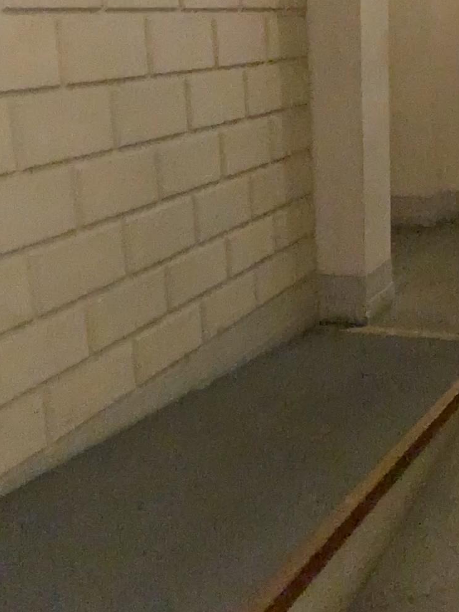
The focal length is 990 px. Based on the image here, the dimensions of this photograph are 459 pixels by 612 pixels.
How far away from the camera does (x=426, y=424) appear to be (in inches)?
168

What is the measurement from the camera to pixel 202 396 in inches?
192

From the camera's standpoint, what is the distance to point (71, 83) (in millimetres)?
3924

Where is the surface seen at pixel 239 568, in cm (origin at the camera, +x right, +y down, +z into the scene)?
(3, 81, 308)

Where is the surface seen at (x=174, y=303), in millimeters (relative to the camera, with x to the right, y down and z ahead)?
(-263, -14, 4785)

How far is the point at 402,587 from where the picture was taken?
348 centimetres

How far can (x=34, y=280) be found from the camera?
3.80 m

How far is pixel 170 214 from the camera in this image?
4685 mm

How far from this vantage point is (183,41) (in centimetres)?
468

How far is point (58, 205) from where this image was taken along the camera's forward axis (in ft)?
12.8

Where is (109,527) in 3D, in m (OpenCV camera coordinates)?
(-0.41, 0.75, 3.40)

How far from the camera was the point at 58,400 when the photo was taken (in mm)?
4010
